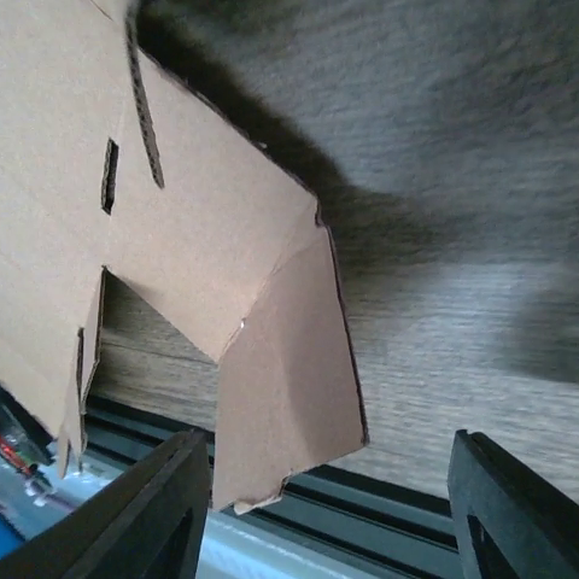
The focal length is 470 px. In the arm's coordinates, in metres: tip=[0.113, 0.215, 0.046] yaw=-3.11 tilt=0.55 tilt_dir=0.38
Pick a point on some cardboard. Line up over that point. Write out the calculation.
Cardboard: pixel (54, 199)
Where the gripper would land: (401, 349)
Error right in the picture ~ -0.131 m
Error up in the picture ~ 0.015 m
Picture right, in the arm's axes = (cos(yaw), sin(yaw)) = (cos(-3.11), sin(-3.11)) = (-1.000, -0.032)
Picture up, in the arm's axes = (-sin(yaw), cos(yaw)) = (0.032, -1.000)
Move = error right * picture right + error up * picture up = -0.131 * (-1.000, -0.032) + 0.015 * (0.032, -1.000) = (0.131, -0.011) m
New position = tip + move = (0.113, 0.215) + (0.131, -0.011) = (0.244, 0.204) m
Length of the move = sqrt(0.131**2 + (-0.011)**2) = 0.131 m
Already lined up (within 0.02 m)? 0.131 >= 0.02, so no
